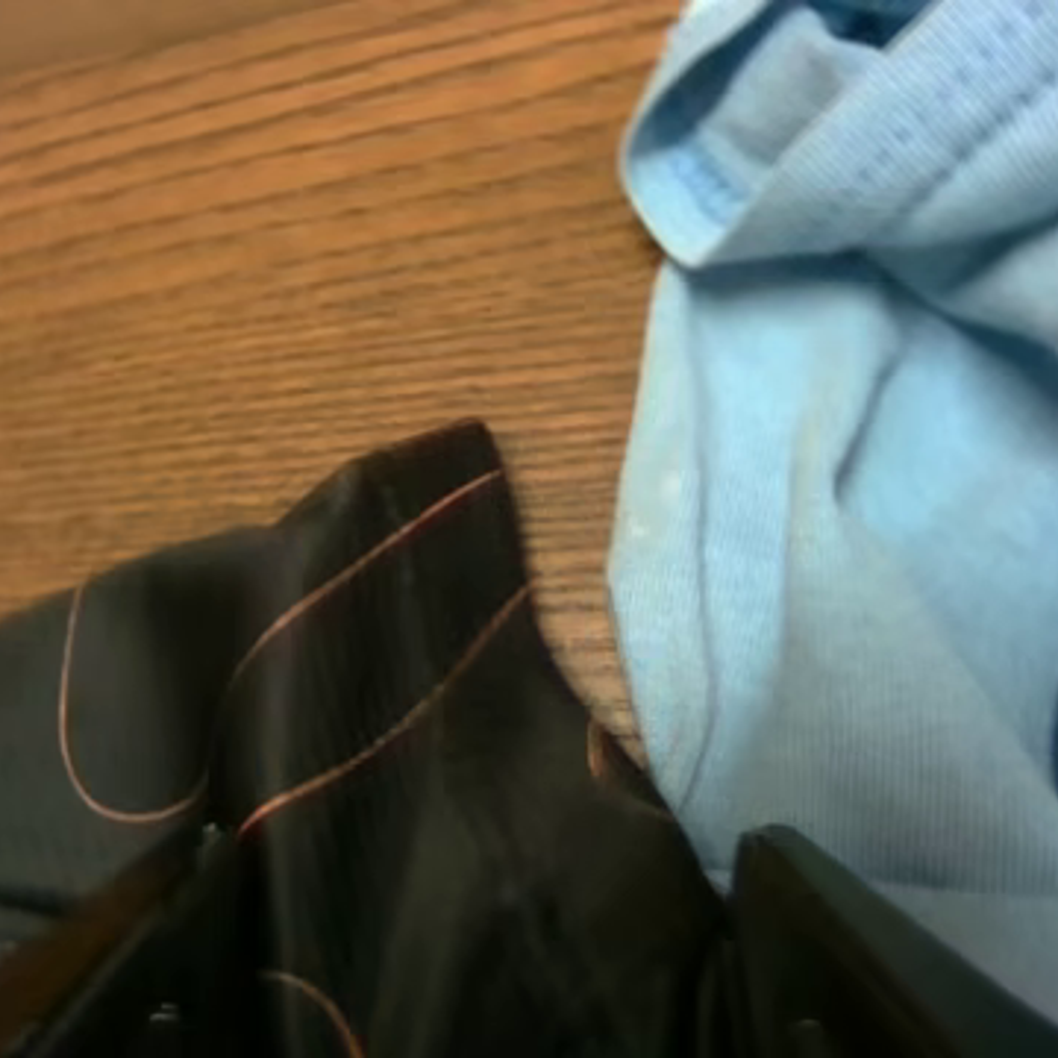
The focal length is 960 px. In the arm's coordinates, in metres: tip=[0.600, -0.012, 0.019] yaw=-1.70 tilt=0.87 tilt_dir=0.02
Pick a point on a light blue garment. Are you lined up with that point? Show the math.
Light blue garment: pixel (1024, 553)
Where the gripper would land, going straight down: (498, 883)
Offset right in the picture ≈ 0.059 m
Offset up in the picture ≈ 0.033 m
Picture right, in the arm's axes = (cos(yaw), sin(yaw)) = (cos(-1.70), sin(-1.70)) = (-0.129, -0.992)
Picture up, in the arm's axes = (-sin(yaw), cos(yaw)) = (0.992, -0.129)
Move = offset right × picture right + offset up × picture up = 0.059 × (-0.129, -0.992) + 0.033 × (0.992, -0.129) = (0.025, -0.063) m
New position = tip + move = (0.600, -0.012) + (0.025, -0.063) = (0.625, -0.075) m
Length of the move = √(0.025² + (-0.063)²) = 0.068 m
Lined up (within 0.02 m)? 0.068 ≥ 0.02, so no
